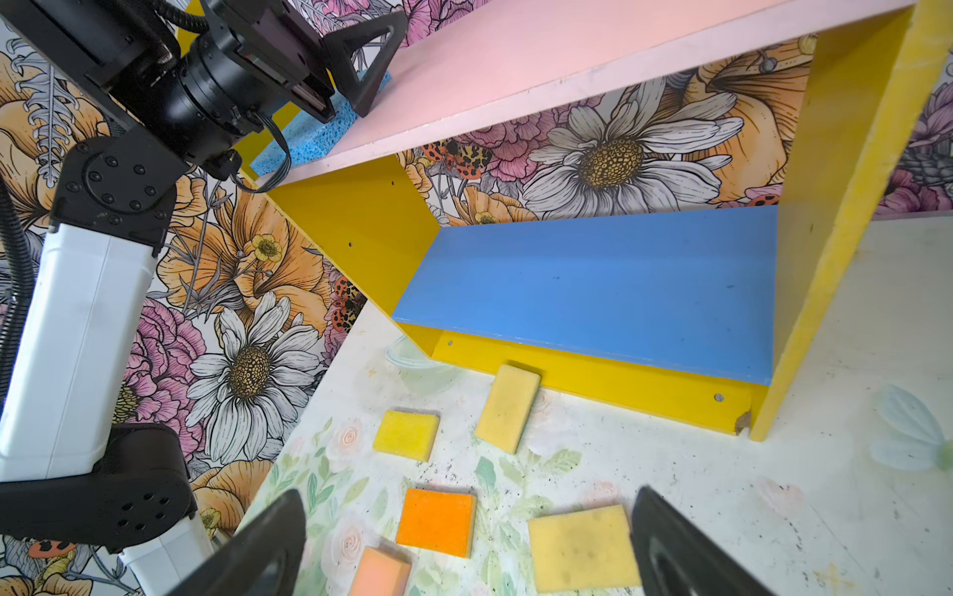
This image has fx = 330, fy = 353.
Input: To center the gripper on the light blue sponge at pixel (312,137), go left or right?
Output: Left
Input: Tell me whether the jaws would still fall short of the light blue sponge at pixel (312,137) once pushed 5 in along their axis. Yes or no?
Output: Yes
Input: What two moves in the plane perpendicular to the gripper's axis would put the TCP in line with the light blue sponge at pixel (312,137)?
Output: Left by 5.2 in; up by 3.4 in
